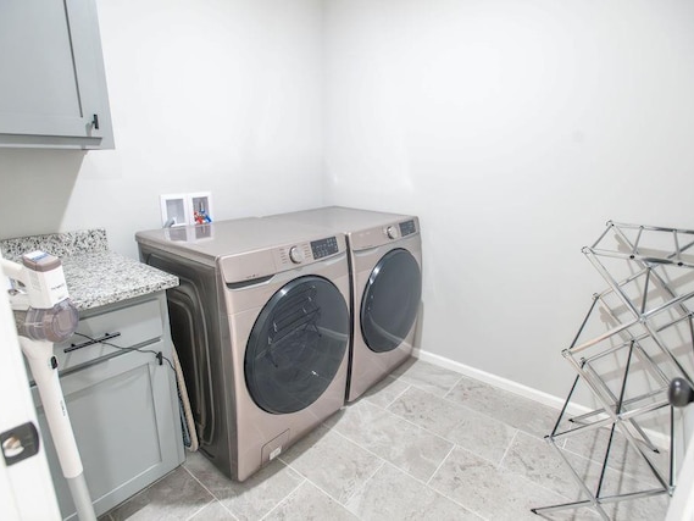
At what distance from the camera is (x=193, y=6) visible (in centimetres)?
174

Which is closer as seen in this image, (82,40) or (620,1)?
(82,40)

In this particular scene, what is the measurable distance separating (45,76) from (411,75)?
1.68 m

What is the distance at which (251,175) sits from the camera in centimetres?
217

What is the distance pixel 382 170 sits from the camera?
7.62 feet

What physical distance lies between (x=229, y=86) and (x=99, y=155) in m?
0.77

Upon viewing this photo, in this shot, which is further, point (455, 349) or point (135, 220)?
point (455, 349)

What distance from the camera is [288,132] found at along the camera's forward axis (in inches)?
91.9

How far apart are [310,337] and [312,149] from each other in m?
1.47

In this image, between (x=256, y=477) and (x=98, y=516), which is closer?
(x=98, y=516)

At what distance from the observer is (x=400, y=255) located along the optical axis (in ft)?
6.53

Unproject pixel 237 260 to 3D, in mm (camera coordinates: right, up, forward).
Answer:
(-372, 0, 1244)

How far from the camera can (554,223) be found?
1803 millimetres

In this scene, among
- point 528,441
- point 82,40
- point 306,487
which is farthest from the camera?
point 528,441

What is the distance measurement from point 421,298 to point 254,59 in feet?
5.59

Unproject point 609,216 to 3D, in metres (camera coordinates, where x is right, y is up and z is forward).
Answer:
(1.16, 0.19, 1.67)

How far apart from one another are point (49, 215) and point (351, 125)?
1.70 metres

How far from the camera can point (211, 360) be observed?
1.38 metres

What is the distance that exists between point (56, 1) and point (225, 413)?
4.79 feet

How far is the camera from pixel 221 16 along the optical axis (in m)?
1.86

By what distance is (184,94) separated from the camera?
5.85ft

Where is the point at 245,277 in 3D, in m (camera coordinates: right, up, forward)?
(-0.35, -0.06, 1.27)

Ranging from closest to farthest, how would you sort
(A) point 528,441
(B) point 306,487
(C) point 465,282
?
(B) point 306,487 → (A) point 528,441 → (C) point 465,282
